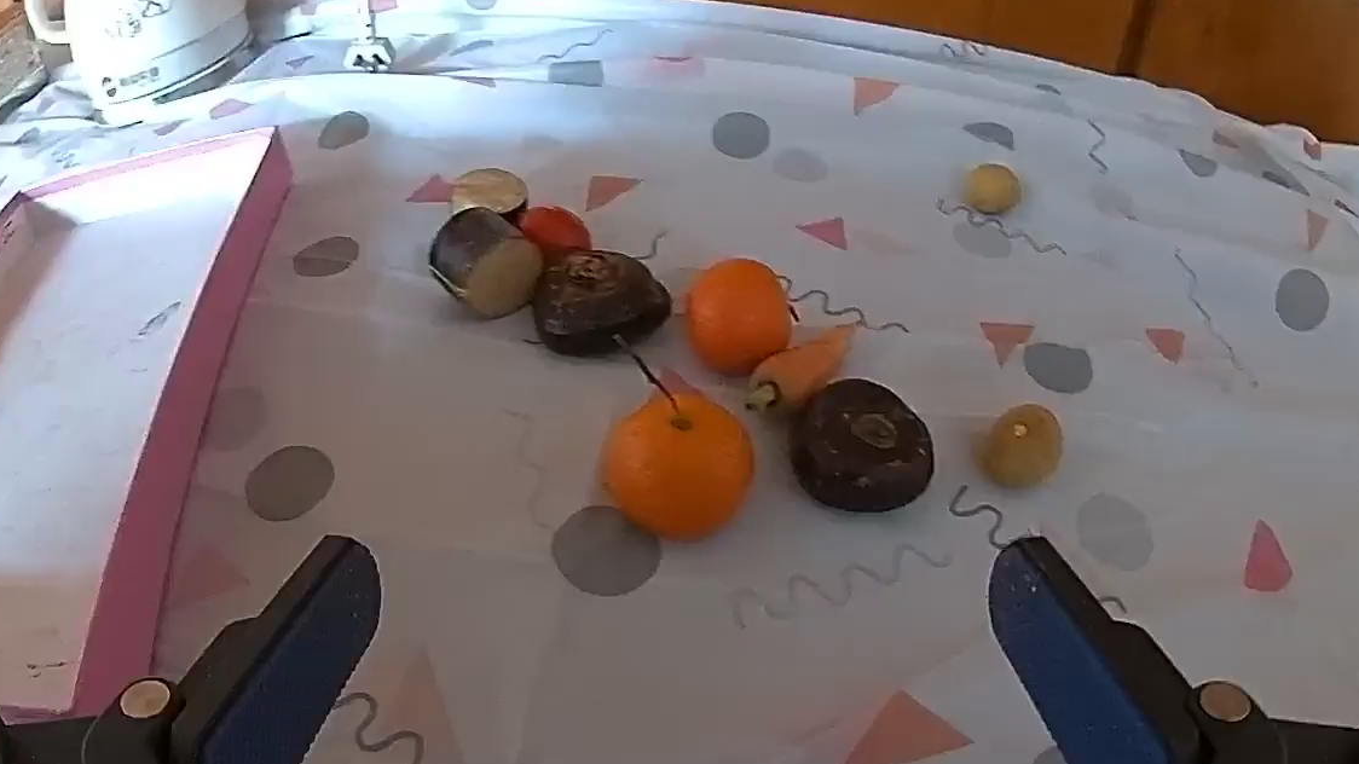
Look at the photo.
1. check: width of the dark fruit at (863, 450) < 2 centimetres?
Nope.
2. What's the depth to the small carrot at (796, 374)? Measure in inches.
Approximately 8.8 inches.
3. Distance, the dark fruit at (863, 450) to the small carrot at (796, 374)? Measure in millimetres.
Approximately 34 millimetres.
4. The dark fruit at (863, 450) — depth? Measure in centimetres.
Approximately 20.1 centimetres.
